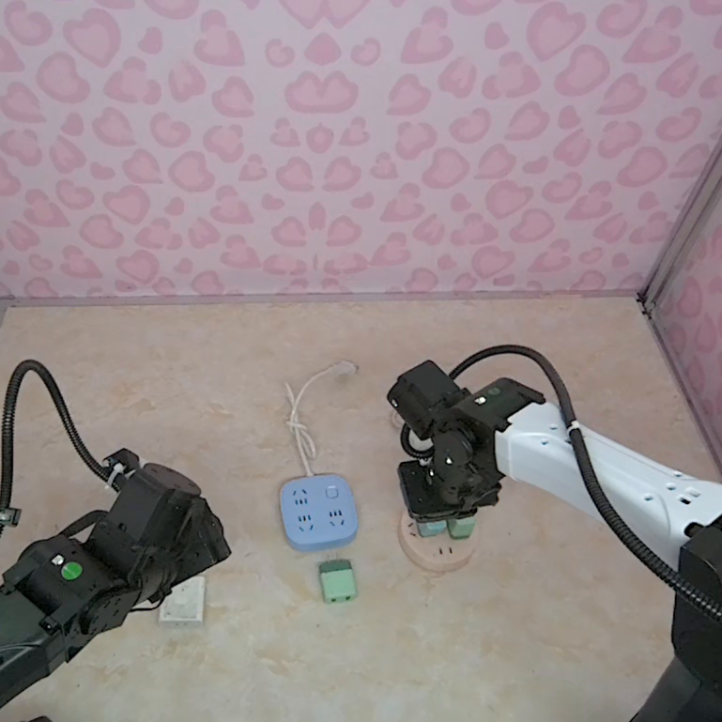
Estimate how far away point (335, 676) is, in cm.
83.7
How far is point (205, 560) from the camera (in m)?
0.69
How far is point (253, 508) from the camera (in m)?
0.98
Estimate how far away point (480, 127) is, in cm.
102.3
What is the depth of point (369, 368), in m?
1.14
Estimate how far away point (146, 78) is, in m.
0.96
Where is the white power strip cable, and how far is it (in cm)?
(346, 368), 111.3 cm
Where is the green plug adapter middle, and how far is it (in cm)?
(338, 585), 88.9 cm
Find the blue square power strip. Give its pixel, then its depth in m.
(318, 511), 0.940 m
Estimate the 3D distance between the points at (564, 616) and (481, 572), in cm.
11.1
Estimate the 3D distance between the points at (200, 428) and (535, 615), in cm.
52.6
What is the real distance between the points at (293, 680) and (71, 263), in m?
0.76
